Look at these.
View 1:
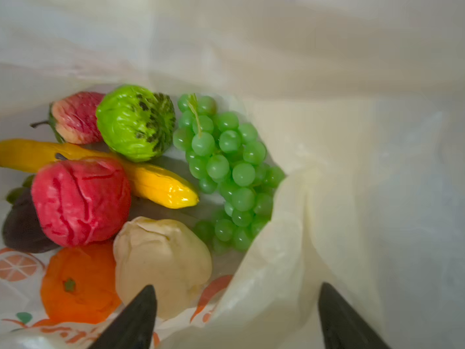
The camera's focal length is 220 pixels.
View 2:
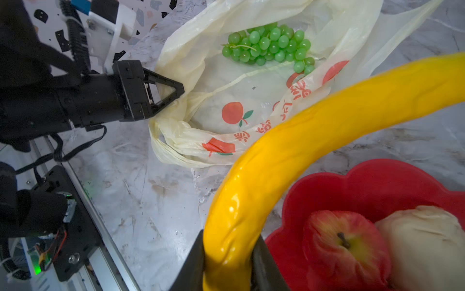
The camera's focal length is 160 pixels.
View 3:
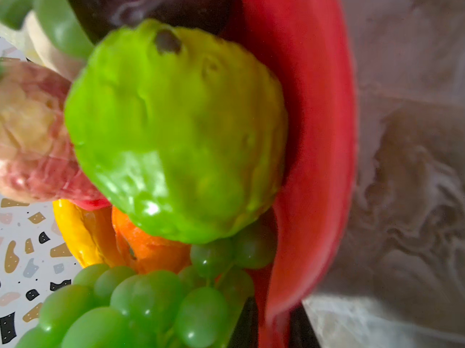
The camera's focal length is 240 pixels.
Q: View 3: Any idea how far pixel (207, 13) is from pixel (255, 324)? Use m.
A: around 0.089 m
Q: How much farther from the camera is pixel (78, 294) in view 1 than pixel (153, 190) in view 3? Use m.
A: 0.108 m
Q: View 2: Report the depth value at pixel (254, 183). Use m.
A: around 0.068 m
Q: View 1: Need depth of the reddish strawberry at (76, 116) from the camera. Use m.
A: around 0.208 m
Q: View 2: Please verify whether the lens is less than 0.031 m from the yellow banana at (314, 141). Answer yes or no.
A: no
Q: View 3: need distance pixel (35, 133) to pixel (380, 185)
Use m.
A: around 0.115 m
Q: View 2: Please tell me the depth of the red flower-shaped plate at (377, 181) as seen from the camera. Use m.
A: around 0.185 m
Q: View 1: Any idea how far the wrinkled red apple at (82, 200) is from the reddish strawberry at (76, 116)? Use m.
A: around 0.088 m
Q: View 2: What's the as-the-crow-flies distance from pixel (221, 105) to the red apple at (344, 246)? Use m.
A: around 0.259 m
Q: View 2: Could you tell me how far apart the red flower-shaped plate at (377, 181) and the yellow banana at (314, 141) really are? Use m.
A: around 0.180 m
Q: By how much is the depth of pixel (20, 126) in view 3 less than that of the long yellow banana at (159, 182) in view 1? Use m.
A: 0.107 m
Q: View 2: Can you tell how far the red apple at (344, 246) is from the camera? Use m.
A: around 0.143 m
